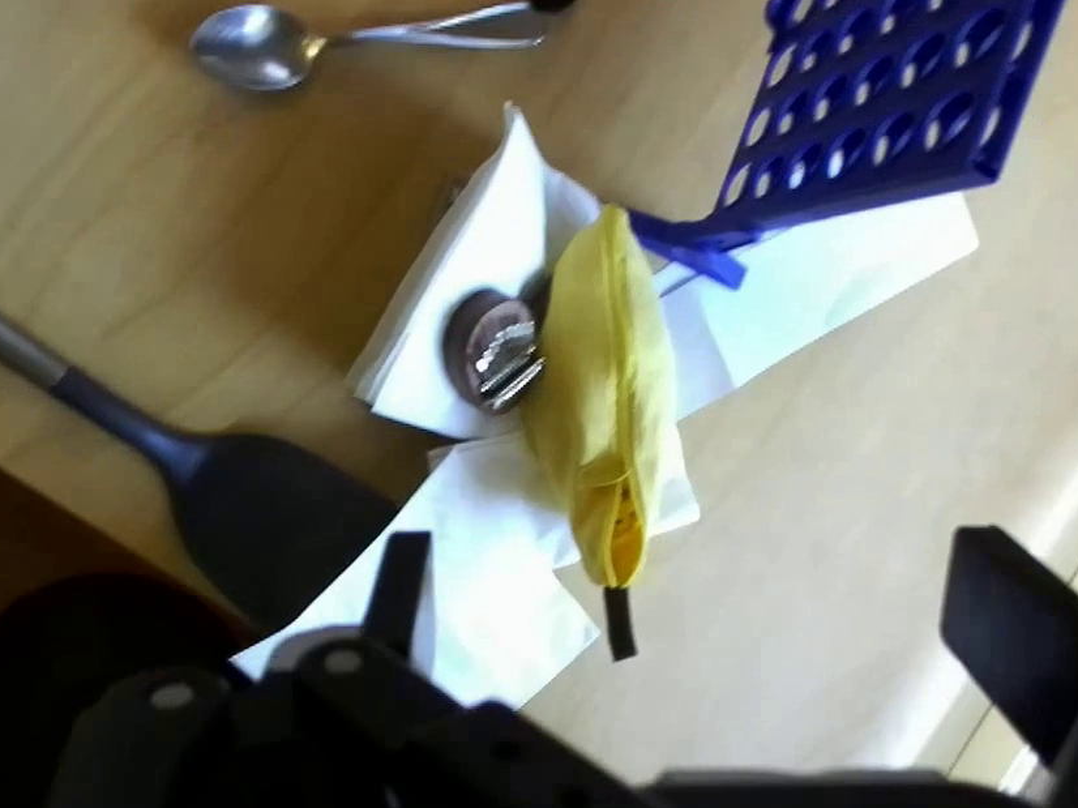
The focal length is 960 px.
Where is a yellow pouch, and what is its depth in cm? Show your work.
Pixel: (606, 360)
Endpoints: (523, 415), (667, 441)
Apparent size = √((667 - 523)² + (441 - 415)²) = 146 px
Real size ≈ 8.1 cm
Depth = focal length × real size / apparent size = 960 × 8.1 / 146 = 53.3 cm
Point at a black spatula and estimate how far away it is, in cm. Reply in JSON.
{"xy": [269, 516], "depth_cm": 50.2}
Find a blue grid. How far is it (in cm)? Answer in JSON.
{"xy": [882, 111], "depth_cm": 41.8}
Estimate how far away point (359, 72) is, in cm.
52.2
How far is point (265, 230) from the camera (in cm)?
51.5
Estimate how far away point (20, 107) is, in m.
0.474
